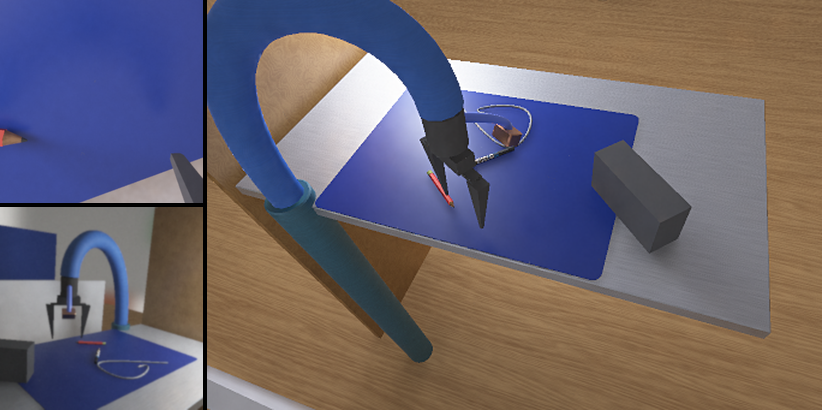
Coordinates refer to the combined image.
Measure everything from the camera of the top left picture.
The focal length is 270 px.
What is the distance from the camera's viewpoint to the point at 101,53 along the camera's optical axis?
0.438 feet

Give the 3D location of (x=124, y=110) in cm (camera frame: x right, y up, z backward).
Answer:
(1.3, -0.5, -15.2)

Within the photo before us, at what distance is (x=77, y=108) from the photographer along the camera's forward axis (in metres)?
0.151

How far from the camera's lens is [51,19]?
12.4 centimetres

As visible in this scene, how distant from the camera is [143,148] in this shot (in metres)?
0.167

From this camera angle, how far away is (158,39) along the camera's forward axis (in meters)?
0.130

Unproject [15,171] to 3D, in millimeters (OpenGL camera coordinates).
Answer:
(-57, -46, -178)

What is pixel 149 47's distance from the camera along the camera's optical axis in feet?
0.435

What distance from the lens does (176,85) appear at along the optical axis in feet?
0.473

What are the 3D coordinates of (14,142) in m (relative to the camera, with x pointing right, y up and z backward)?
(-0.050, -0.024, -0.154)

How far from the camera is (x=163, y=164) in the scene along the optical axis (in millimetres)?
175

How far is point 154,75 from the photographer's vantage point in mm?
141
